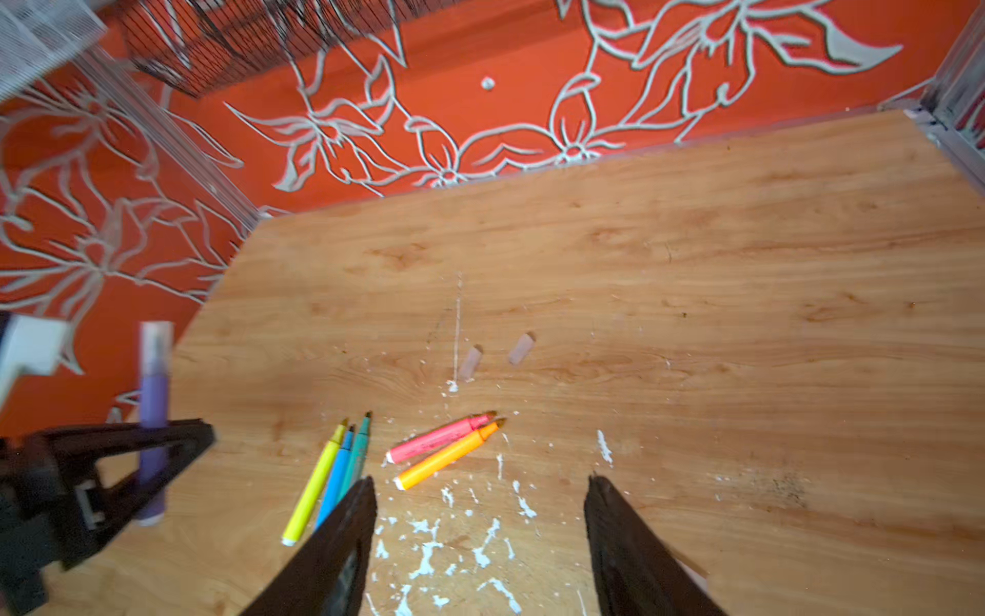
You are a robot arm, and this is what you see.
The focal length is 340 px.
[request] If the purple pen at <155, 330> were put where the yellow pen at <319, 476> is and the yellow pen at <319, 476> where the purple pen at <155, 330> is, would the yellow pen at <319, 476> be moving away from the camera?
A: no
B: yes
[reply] A
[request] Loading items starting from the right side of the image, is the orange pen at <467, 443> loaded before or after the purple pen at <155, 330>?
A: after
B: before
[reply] B
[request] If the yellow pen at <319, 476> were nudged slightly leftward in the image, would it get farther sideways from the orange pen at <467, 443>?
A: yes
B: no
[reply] A
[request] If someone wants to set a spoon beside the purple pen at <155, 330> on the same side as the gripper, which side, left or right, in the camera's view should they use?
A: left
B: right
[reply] B
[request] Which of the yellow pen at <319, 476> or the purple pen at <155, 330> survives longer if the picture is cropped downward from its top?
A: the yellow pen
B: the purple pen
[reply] A
